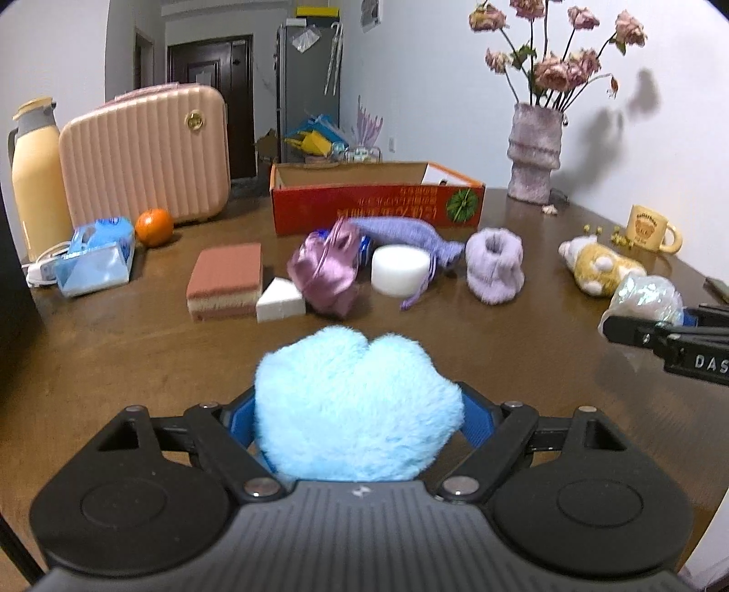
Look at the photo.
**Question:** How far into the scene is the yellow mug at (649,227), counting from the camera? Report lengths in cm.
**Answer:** 51.0 cm.

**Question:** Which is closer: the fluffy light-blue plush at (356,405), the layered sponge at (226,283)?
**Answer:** The fluffy light-blue plush.

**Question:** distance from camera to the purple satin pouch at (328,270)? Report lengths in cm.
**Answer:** 27.9 cm.

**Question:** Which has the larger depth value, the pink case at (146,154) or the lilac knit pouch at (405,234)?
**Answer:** The pink case.

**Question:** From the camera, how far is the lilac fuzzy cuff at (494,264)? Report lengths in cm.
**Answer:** 31.1 cm.

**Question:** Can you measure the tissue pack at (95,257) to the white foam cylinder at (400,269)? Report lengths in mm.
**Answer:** 357 mm.

